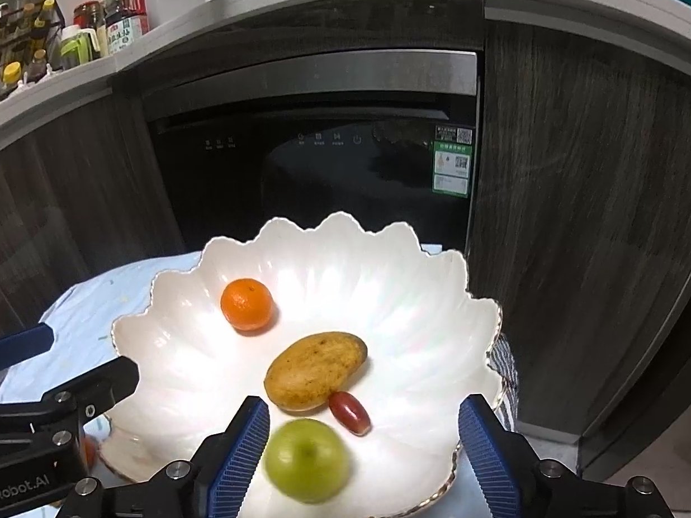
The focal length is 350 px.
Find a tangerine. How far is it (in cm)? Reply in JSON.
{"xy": [246, 304], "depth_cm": 27.3}
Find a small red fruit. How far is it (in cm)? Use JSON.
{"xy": [350, 412], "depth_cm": 21.2}
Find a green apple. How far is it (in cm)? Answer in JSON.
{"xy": [306, 459], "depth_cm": 16.1}
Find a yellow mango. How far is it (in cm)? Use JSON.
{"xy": [315, 377], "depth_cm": 21.4}
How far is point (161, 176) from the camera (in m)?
0.573
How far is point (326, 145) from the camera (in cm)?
41.1
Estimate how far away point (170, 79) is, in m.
0.410
